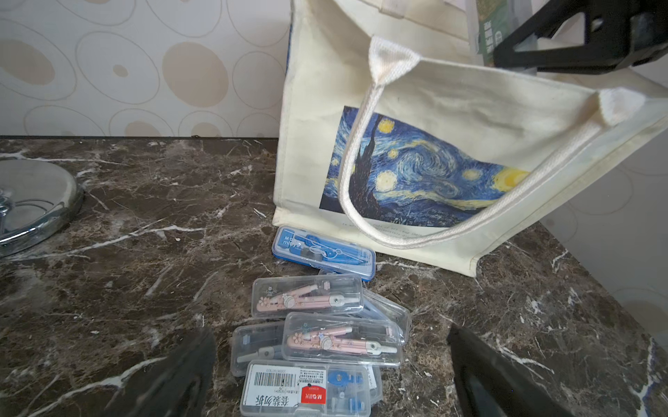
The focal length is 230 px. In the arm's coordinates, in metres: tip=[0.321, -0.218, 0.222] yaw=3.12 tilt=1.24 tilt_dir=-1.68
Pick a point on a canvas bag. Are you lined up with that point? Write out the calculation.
Canvas bag: at (464, 126)
Spot straight below the gripper: (287, 399)
Gap right in the picture ≈ 0.126 m
Gap up in the picture ≈ 0.177 m
Picture right, in the arm's axes = (cos(yaw), sin(yaw)) = (cos(3.12), sin(3.12)) = (-1.000, 0.022)
Picture up, in the arm's axes = (-sin(yaw), cos(yaw)) = (-0.022, -1.000)
Move = gap right × picture right + gap up × picture up = 0.126 × (-1.000, 0.022) + 0.177 × (-0.022, -1.000) = (-0.130, -0.174) m
Target = tip + move = (0.321, -0.218) + (-0.130, -0.174) = (0.191, -0.392) m
Length of the move = √((-0.130)² + (-0.174)²) = 0.217 m
Lined up (within 0.02 m)? 0.217 ≥ 0.02, so no
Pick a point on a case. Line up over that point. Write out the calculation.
Case: at (300, 246)
Spot straight below the gripper: (287, 399)
Gap right in the picture ≈ -0.001 m
Gap up in the picture ≈ 0.171 m
Picture right, in the arm's axes = (cos(yaw), sin(yaw)) = (cos(3.12), sin(3.12)) = (-1.000, 0.022)
Picture up, in the arm's axes = (-sin(yaw), cos(yaw)) = (-0.022, -1.000)
Move = gap right × picture right + gap up × picture up = -0.001 × (-1.000, 0.022) + 0.171 × (-0.022, -1.000) = (-0.003, -0.171) m
Target = tip + move = (0.321, -0.218) + (-0.003, -0.171) = (0.318, -0.389) m
Length of the move = √((-0.003)² + (-0.171)²) = 0.171 m
Lined up already (within 0.02 m)? 0.171 ≥ 0.02, so no
